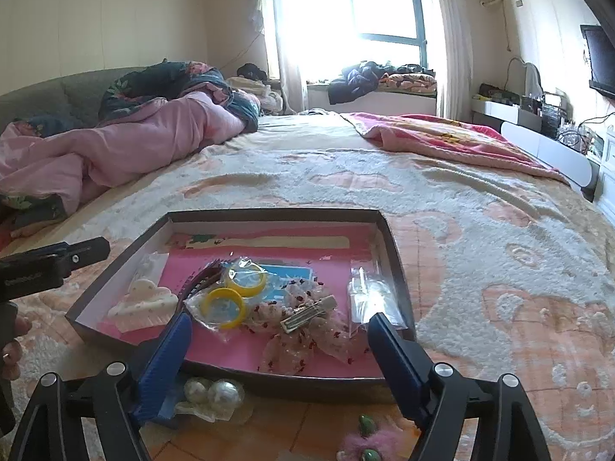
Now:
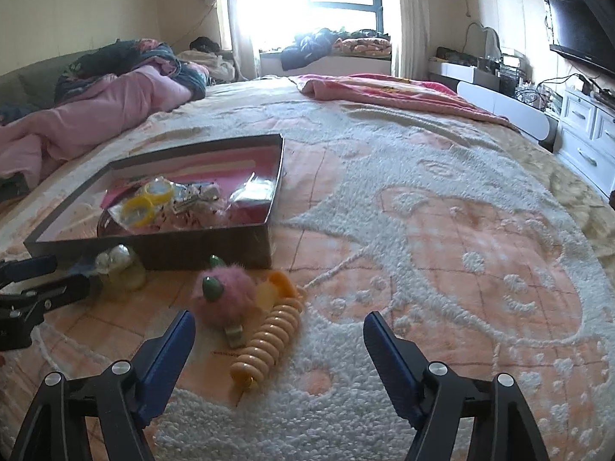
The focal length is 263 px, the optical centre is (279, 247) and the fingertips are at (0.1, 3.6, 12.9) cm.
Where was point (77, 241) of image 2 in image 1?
[143, 342]
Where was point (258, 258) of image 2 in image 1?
[392, 398]
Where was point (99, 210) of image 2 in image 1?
[166, 291]
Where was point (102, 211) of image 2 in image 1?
[175, 300]
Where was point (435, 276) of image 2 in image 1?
[534, 398]
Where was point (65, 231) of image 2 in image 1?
[121, 315]
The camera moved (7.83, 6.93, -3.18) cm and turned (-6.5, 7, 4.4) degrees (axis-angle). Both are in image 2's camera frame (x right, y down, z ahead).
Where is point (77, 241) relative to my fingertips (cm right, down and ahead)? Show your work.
Same point in image 1: (143, 342)
Lens distortion: too large to triangulate
Depth ≈ 18.6 cm
Right of the camera ≈ -18.3 cm
Down from the camera ≈ -0.6 cm
Offset = (right, down, depth) − fingertips = (-18.3, -0.6, 18.6) − (0.1, 3.6, 12.9) = (-18.4, -4.2, 5.7) cm
Between the fingers? no
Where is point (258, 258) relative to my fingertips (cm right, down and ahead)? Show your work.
Same point in image 1: (392, 398)
Lens distortion: too large to triangulate
Depth ≈ 19.1 cm
Right of the camera = (x − centre x) × depth ÷ focal length = (258 − 279) × 19.1 ÷ 263 = -1.5 cm
Down from the camera = (y − centre y) × depth ÷ focal length = (258 − 247) × 19.1 ÷ 263 = 0.8 cm
Offset = (right, down, depth) − fingertips = (-1.5, 0.8, 19.1) − (0.1, 3.6, 12.9) = (-1.6, -2.8, 6.2) cm
Between the fingers? no
